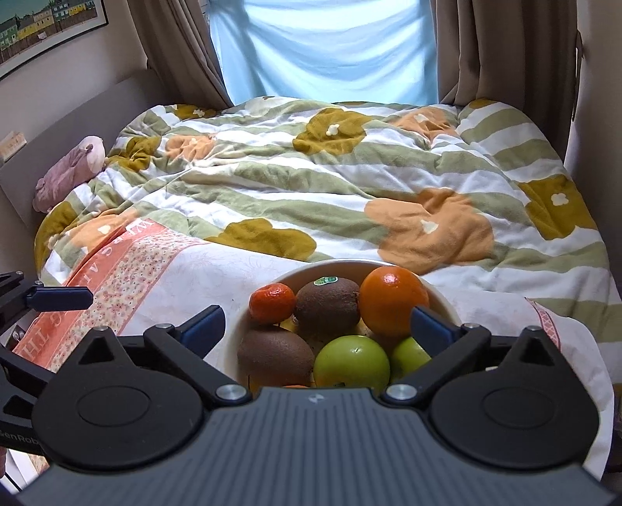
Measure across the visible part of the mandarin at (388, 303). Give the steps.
Physical size ~ 5.5 cm
Endpoints: (371, 330), (410, 271)
Size in pixels = sqrt((410 - 371)**2 + (330 - 271)**2) = 71 px
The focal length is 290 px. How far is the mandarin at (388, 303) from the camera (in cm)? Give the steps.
Depth = focal length * physical size / size in pixels = 290 * 5.5 / 71 = 22.5 cm
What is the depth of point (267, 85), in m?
1.425
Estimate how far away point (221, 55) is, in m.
1.370
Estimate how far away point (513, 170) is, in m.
0.679
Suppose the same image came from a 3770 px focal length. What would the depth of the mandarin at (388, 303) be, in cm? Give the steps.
Depth = focal length * physical size / size in pixels = 3770 * 5.5 / 71 = 292.0 cm
